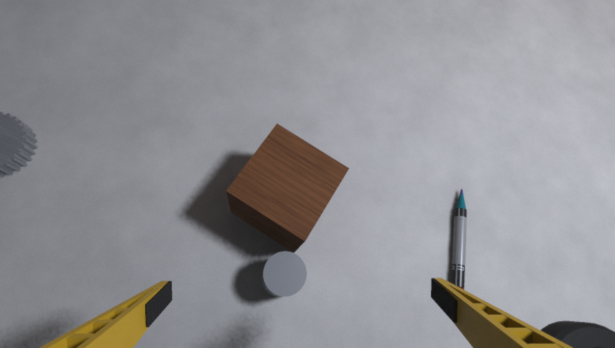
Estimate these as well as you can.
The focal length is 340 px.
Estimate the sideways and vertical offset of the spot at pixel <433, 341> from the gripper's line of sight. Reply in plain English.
Jog 3.7 inches to the right and 3.2 inches down.
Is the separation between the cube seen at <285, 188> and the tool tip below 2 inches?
nope
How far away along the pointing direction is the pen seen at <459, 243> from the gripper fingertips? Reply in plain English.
5.0 inches forward.
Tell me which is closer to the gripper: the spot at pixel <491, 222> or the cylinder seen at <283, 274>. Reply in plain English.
The answer is the cylinder seen at <283, 274>.
